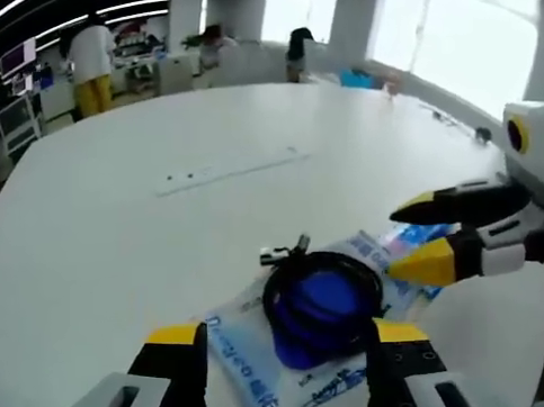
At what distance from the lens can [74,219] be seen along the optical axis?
0.264 meters

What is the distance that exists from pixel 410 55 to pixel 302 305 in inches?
106.82

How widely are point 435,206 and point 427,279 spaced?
3.20 inches

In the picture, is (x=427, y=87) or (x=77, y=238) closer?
(x=77, y=238)

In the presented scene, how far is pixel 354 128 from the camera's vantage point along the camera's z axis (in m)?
0.603

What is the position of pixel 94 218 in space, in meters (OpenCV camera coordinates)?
(-0.254, 0.015, 0.271)

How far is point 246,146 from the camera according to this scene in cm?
44.8

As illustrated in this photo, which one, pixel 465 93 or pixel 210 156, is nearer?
pixel 210 156

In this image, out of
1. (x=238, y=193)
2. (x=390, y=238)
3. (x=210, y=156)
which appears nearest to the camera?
(x=390, y=238)

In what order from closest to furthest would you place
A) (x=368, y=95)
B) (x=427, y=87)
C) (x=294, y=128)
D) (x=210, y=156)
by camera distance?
1. (x=210, y=156)
2. (x=294, y=128)
3. (x=368, y=95)
4. (x=427, y=87)

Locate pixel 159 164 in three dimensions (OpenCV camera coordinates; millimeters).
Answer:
(-195, -70, 380)

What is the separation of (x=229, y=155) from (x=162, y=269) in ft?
0.808

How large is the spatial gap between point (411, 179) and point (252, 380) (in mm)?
454

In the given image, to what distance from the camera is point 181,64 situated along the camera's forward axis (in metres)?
2.306

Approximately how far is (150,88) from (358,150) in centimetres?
436.3

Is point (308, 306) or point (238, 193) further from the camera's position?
point (238, 193)

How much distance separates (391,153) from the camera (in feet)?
1.671

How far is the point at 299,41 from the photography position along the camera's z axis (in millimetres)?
1550

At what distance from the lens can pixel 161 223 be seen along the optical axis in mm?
278

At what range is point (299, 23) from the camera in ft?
9.221

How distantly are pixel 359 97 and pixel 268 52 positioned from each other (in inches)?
29.29

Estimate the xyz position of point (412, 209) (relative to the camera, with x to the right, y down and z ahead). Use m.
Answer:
(0.127, 0.003, 0.190)

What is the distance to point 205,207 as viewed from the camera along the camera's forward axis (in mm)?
307
